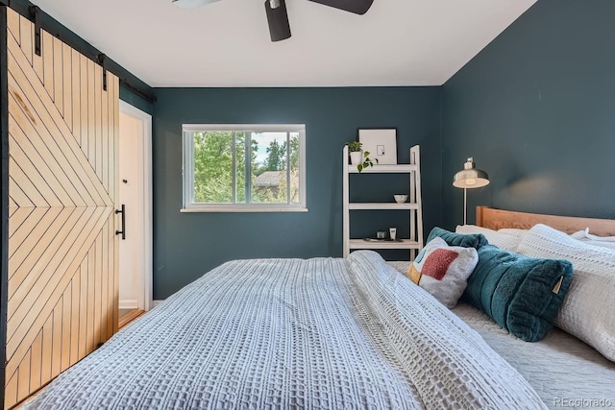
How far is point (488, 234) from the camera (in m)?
1.646
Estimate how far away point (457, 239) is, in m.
1.595
